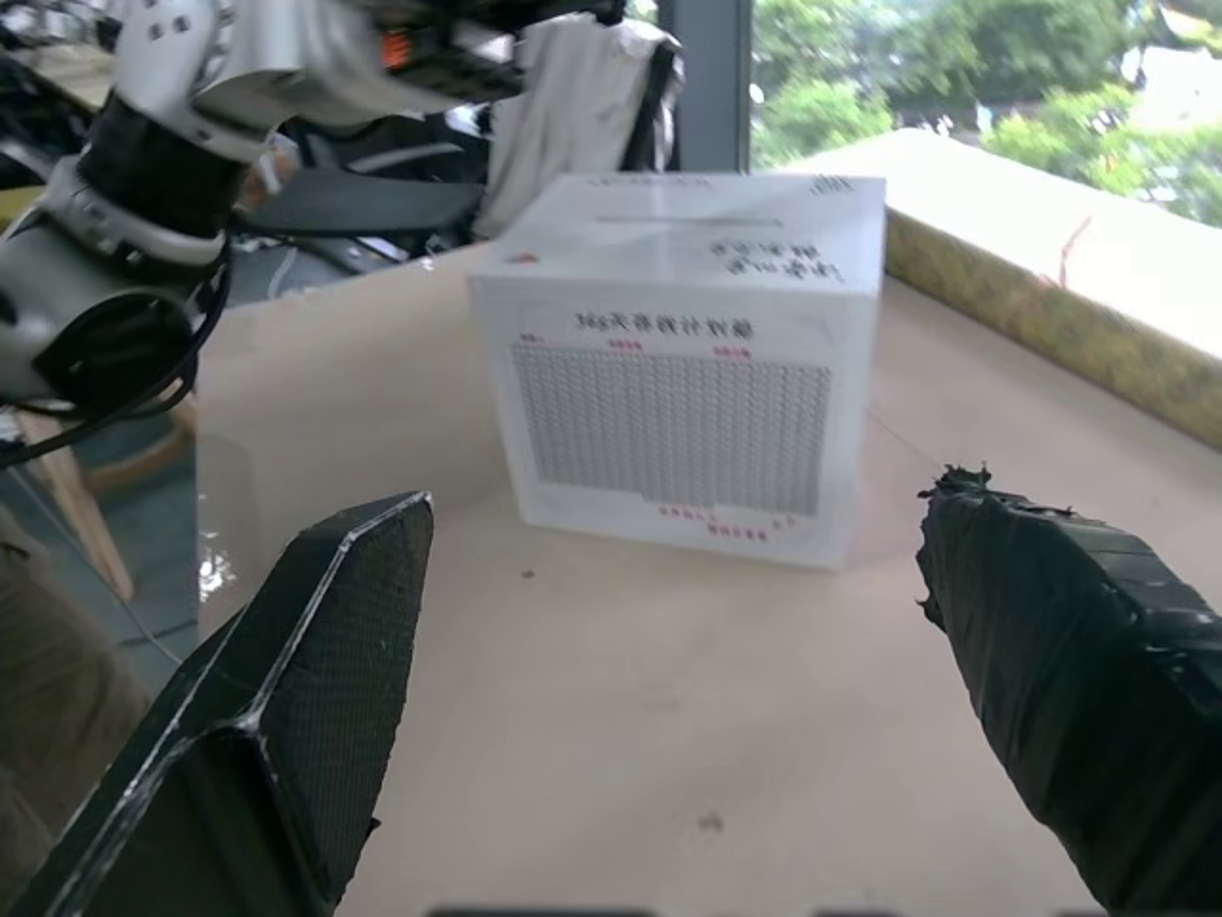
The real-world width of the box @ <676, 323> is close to 16.0 centimetres.
